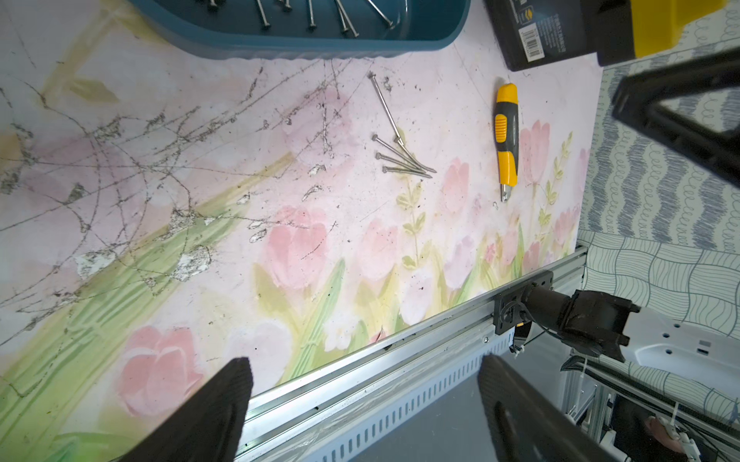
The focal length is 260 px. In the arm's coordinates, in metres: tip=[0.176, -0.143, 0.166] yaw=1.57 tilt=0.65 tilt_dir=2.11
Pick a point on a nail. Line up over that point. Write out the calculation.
Nail: pixel (386, 169)
Going straight down, the gripper lands at: (266, 264)
Offset right in the picture ≈ 0.124 m
Offset up in the picture ≈ 0.077 m
Picture right, in the arm's axes = (cos(yaw), sin(yaw)) = (cos(1.57), sin(1.57)) = (0.001, 1.000)
Picture up, in the arm's axes = (-sin(yaw), cos(yaw)) = (-1.000, 0.001)
Move = offset right × picture right + offset up × picture up = 0.124 × (0.001, 1.000) + 0.077 × (-1.000, 0.001) = (-0.077, 0.124) m
New position = tip + move = (0.176, -0.143) + (-0.077, 0.124) = (0.099, -0.019) m
Distance to move = √((-0.077)² + 0.124²) = 0.146 m
Lined up before moving (within 0.02 m)? 0.146 ≥ 0.02, so no
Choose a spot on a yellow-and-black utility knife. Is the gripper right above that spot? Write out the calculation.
Yellow-and-black utility knife: pixel (507, 101)
Going straight down, the gripper lands at: (266, 264)
Offset right in the picture ≈ 0.309 m
Offset up in the picture ≈ 0.162 m
Picture right, in the arm's axes = (cos(yaw), sin(yaw)) = (cos(1.57), sin(1.57)) = (0.001, 1.000)
Picture up, in the arm's axes = (-sin(yaw), cos(yaw)) = (-1.000, 0.001)
Move = offset right × picture right + offset up × picture up = 0.309 × (0.001, 1.000) + 0.162 × (-1.000, 0.001) = (-0.162, 0.309) m
New position = tip + move = (0.176, -0.143) + (-0.162, 0.309) = (0.014, 0.166) m
Distance to move = √((-0.162)² + 0.309²) = 0.349 m
Lined up (within 0.02 m)? 0.349 ≥ 0.02, so no
